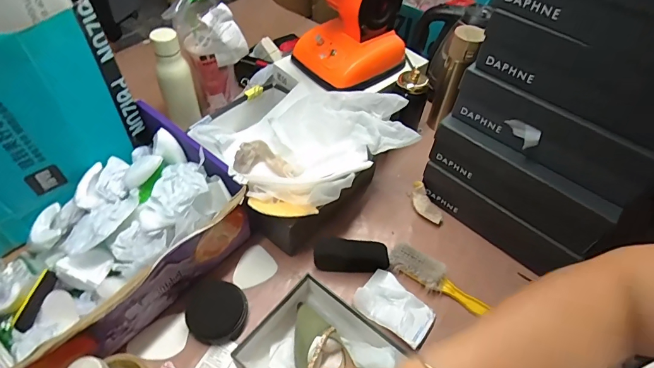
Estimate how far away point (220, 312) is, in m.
0.60
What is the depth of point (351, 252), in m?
0.66
